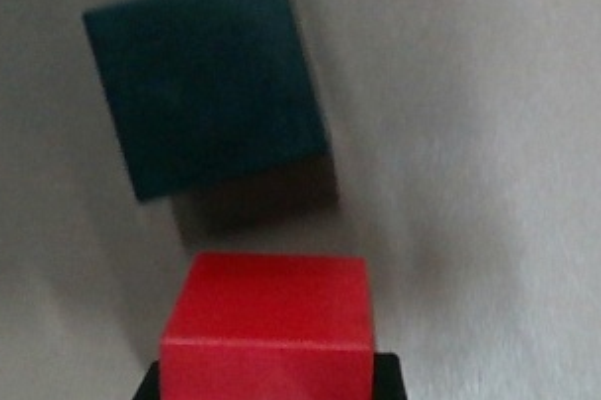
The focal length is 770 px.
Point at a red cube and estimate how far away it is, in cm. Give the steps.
Location: (265, 391)
Edge pixels: (160, 384), (373, 392)
Size in the image = √((373 − 160)² + (392 − 384)²) = 213 px
Real size ≈ 3.4 cm
Depth = focal length × real size ÷ size in the image = 770 × 3.4 ÷ 213 = 12.3 cm
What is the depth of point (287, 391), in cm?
11.9
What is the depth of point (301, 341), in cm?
11.9
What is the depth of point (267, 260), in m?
0.151
